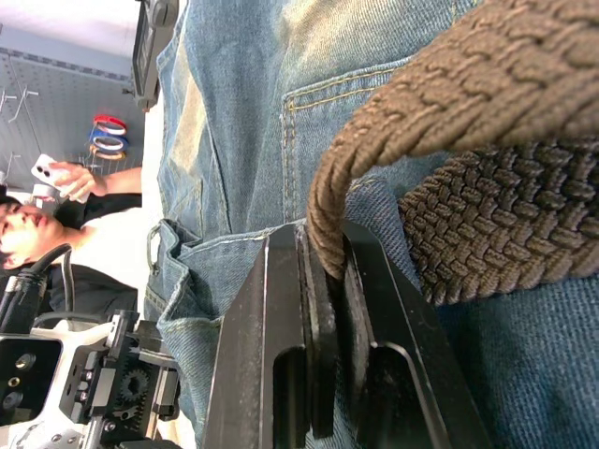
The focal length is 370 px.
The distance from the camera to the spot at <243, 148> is 7.1 inches.
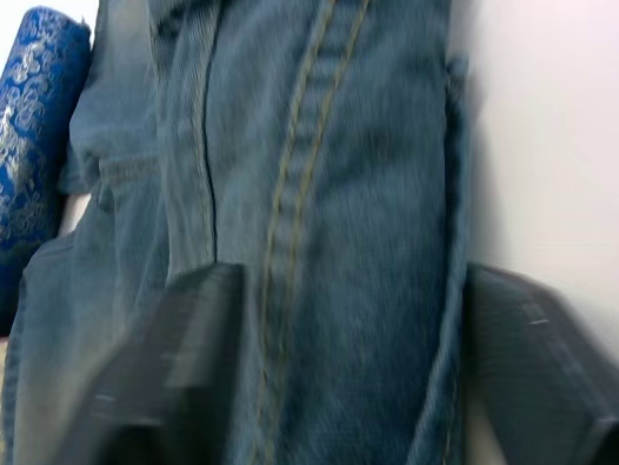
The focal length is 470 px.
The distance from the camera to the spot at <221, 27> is 6.0 inches.
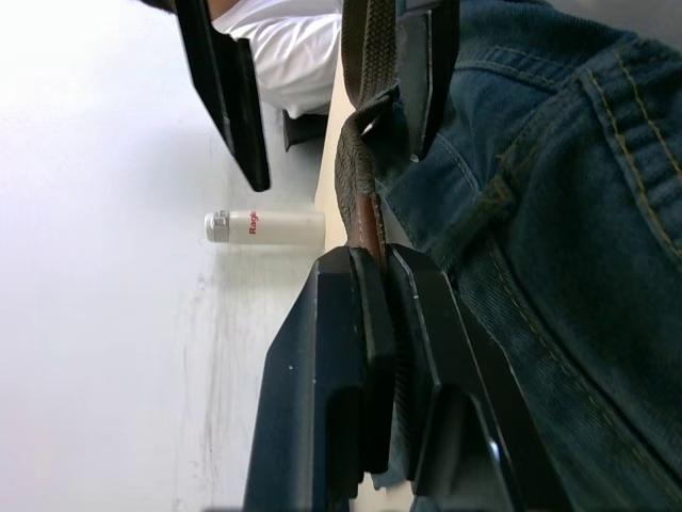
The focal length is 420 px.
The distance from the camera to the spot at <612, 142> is 4.6 inches.
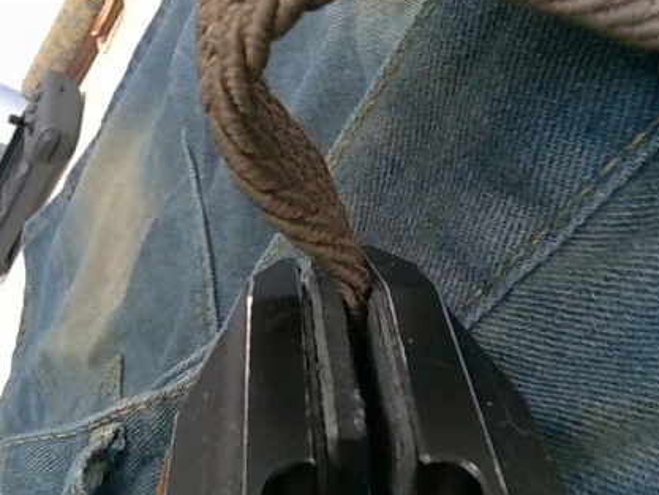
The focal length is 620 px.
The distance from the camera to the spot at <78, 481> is 6.0 inches.
